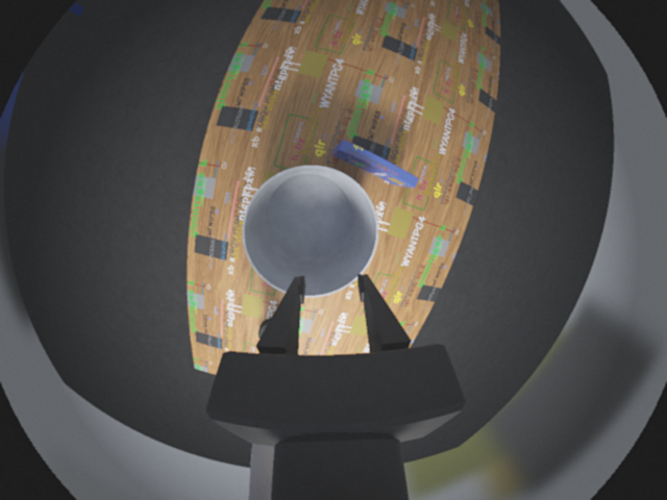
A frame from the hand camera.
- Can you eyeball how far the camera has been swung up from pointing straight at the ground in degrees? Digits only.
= 20
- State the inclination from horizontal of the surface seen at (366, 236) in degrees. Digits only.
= 89
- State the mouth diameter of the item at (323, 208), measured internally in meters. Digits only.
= 0.181
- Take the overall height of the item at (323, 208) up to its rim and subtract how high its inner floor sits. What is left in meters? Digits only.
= 0.138
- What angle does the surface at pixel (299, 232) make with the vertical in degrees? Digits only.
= 90
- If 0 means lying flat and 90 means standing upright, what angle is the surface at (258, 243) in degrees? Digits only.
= 88
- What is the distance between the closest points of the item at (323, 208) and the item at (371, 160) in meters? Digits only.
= 0.034
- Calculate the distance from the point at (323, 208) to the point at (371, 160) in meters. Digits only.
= 0.142
